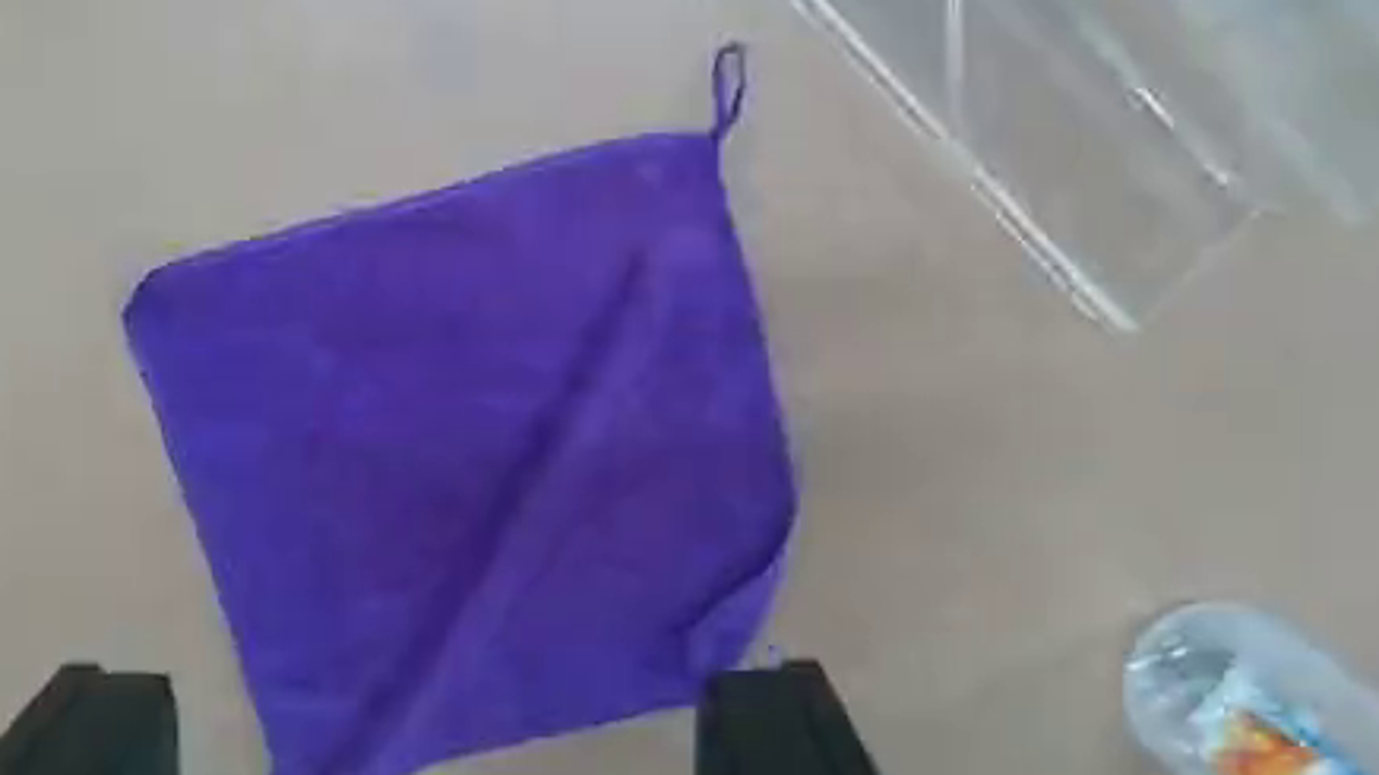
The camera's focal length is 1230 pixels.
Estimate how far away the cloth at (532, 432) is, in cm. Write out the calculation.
True size ~ 29.0 cm
Edges: (204, 540), (766, 356)
Apparent size = sqrt((766 - 204)**2 + (540 - 356)**2) = 591 px
Distance from the camera = focal length * true size / apparent size = 1230 * 29.0 / 591 = 60.4 cm
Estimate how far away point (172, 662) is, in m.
0.618
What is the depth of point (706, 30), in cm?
55.9
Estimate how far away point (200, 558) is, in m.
0.608
